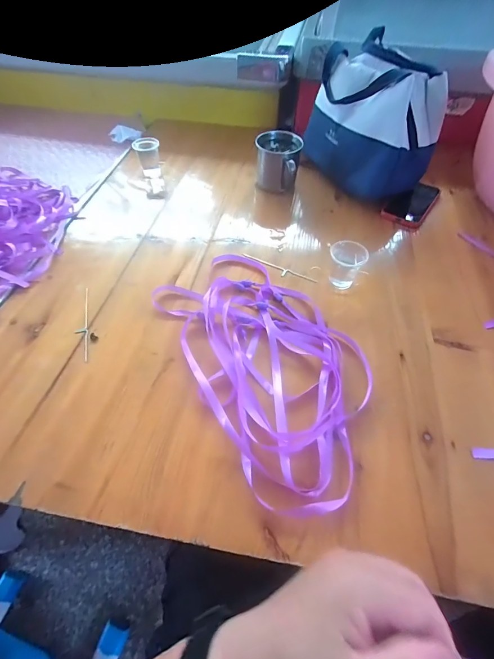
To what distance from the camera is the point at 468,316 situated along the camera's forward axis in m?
0.437

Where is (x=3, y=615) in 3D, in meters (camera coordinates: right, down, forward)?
(-0.609, 0.716, 0.802)

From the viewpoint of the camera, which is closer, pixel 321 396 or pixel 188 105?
pixel 321 396

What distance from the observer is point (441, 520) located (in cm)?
29.4

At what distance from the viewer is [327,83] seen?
0.571 metres

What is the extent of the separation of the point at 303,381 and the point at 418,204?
18.31 inches

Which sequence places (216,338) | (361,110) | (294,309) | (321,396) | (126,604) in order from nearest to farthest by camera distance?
(321,396), (216,338), (294,309), (361,110), (126,604)

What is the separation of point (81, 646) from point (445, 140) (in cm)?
145.5

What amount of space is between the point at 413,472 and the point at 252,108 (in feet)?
2.780

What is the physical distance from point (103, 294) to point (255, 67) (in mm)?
610

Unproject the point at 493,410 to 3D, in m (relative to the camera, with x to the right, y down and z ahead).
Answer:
(0.273, 0.090, 0.355)

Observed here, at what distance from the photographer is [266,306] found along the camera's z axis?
434mm

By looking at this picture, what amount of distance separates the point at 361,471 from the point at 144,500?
21.1 centimetres

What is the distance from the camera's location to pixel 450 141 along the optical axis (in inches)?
28.33

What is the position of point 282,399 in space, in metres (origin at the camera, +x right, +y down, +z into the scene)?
(0.039, 0.077, 0.351)

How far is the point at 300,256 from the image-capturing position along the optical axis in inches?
19.86

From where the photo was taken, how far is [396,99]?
0.490m

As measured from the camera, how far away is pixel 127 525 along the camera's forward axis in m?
0.284

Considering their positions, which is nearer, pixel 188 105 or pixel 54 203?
pixel 54 203

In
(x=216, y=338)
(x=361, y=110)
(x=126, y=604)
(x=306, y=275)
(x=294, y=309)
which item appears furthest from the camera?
(x=126, y=604)

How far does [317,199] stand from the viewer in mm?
616

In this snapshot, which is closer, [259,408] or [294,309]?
[259,408]

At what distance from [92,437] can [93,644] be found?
80.9 cm
